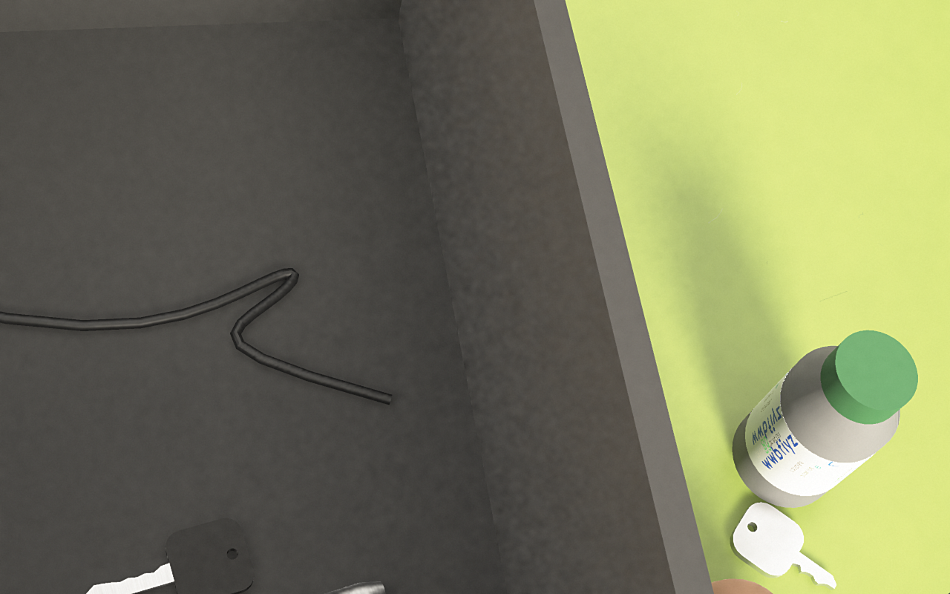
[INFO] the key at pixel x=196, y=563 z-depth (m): 0.500
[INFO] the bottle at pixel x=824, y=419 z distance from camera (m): 0.500
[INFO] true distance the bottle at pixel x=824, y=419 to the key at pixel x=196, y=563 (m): 0.225
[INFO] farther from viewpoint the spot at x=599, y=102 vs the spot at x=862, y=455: spot at x=599, y=102
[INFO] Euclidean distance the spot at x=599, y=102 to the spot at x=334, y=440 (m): 0.199
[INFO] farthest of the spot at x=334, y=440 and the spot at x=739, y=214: spot at x=739, y=214
